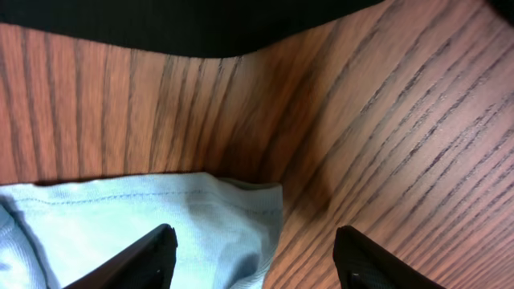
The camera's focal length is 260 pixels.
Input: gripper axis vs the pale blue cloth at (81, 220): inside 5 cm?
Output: no
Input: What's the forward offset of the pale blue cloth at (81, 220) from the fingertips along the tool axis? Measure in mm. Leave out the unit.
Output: 24
